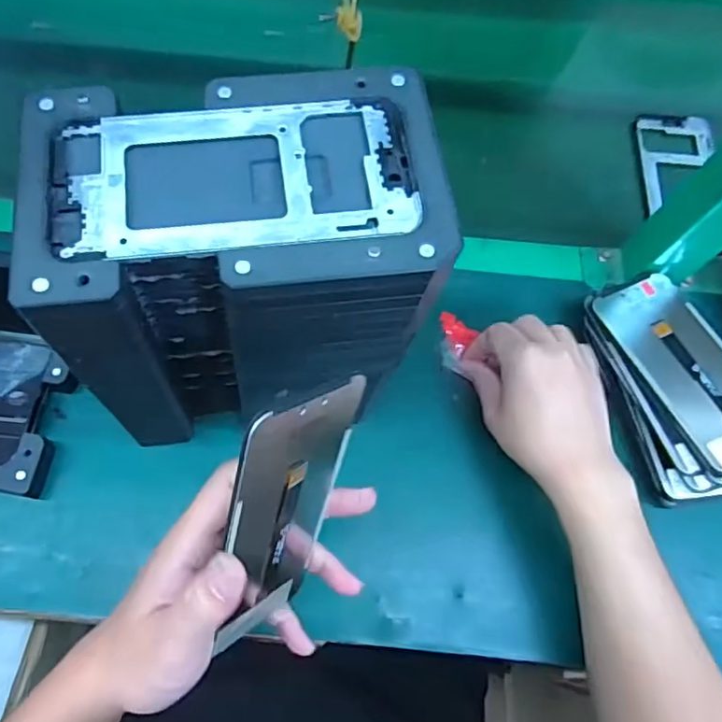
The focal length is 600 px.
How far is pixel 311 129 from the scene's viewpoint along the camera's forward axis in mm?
277

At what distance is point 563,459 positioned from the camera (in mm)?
426

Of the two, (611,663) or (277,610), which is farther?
(611,663)

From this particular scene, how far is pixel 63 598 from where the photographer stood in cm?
40.4

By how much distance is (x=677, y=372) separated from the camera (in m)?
0.492

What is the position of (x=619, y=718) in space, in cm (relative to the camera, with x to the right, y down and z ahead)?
(15.6, 22.0, 38.9)

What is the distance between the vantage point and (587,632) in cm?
42.0

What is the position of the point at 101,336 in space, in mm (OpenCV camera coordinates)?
(-121, -11, 264)

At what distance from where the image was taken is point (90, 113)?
0.262 metres

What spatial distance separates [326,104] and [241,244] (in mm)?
86

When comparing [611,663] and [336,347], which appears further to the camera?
[611,663]

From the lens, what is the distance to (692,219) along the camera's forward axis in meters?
0.481

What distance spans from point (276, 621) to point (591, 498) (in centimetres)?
22.2

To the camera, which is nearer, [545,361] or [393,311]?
[393,311]

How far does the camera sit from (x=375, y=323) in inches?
11.71

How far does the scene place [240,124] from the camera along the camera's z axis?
10.71 inches

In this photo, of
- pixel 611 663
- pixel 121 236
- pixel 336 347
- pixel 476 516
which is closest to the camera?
pixel 121 236

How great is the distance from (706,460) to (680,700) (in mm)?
168

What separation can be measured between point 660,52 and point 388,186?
706mm

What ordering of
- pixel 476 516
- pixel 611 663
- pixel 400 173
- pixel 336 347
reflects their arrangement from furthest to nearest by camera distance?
pixel 476 516
pixel 611 663
pixel 336 347
pixel 400 173

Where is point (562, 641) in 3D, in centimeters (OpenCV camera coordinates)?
(13.6, 19.3, 43.1)

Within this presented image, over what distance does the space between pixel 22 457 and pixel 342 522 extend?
241 millimetres

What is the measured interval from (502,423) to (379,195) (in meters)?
0.236
